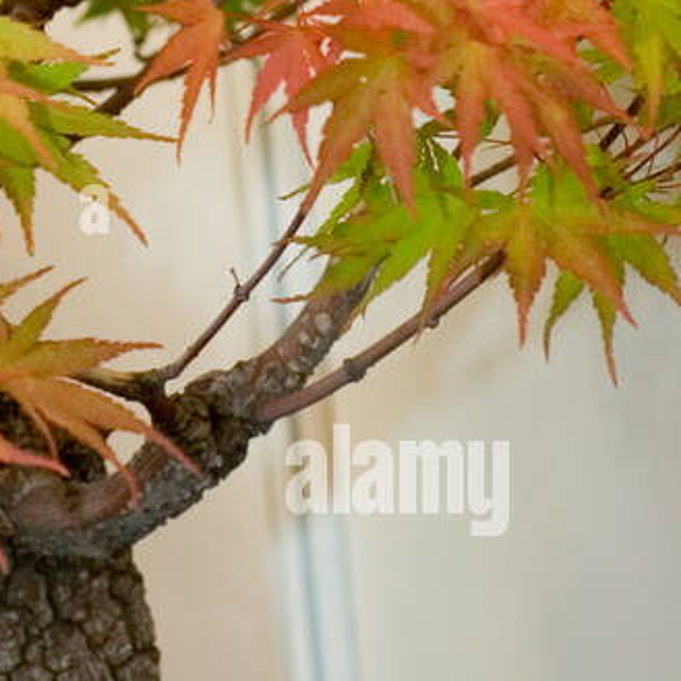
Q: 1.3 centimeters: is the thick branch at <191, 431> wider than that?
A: yes
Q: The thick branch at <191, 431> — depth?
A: Close to 115.2 centimeters.
